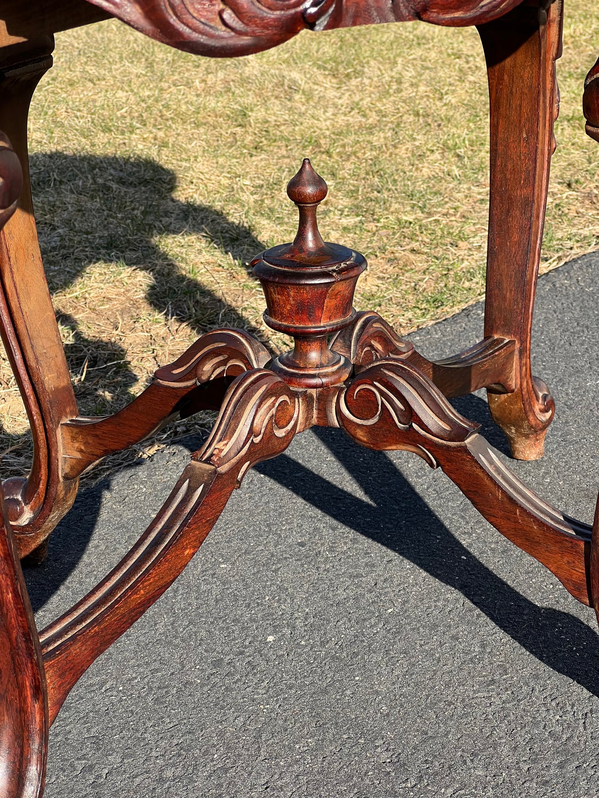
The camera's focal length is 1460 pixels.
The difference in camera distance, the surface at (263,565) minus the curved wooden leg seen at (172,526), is 0.25 meters.
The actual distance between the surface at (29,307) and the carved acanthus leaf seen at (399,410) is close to 0.35 meters.
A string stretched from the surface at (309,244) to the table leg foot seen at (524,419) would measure 0.38 meters.
